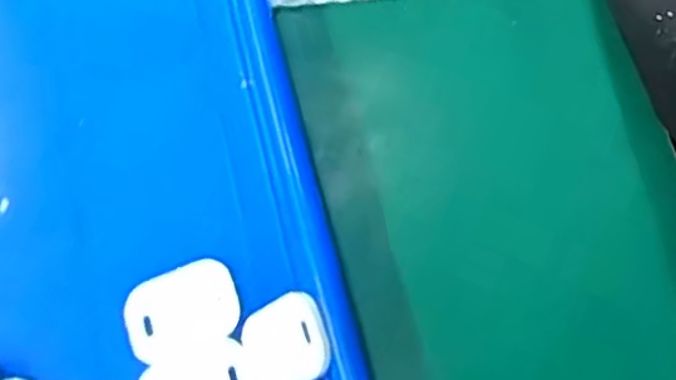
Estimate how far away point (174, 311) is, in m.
0.263
